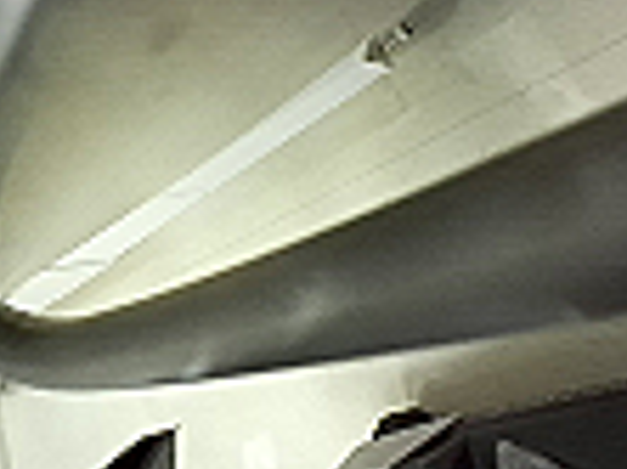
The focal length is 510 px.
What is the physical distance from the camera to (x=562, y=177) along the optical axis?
125 millimetres

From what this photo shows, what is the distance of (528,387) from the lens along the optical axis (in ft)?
2.489

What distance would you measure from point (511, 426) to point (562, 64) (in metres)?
0.469

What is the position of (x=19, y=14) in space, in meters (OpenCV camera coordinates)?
(-0.067, -0.050, 0.109)

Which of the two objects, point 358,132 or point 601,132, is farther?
point 358,132

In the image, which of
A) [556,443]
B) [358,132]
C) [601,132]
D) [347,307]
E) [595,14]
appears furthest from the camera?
[358,132]

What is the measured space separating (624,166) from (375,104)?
2.564 feet

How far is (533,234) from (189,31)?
0.126 m

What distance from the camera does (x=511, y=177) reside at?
0.442ft

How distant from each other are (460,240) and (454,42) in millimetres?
731

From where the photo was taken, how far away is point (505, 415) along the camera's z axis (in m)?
0.602

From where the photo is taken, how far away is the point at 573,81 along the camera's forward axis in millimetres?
708

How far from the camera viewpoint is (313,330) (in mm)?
163

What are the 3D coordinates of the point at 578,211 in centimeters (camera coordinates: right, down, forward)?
(6.0, -0.5, 12.3)

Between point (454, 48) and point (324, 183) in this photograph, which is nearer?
point (454, 48)

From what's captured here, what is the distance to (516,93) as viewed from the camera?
0.743 meters

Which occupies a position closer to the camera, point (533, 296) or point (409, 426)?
point (533, 296)

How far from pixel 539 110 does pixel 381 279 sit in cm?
67.3

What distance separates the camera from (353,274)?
0.156 meters

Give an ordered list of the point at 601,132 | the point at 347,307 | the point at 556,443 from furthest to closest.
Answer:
the point at 556,443 > the point at 347,307 > the point at 601,132

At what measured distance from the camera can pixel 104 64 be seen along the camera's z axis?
152 millimetres

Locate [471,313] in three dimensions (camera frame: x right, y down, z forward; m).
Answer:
(0.041, 0.021, 0.138)
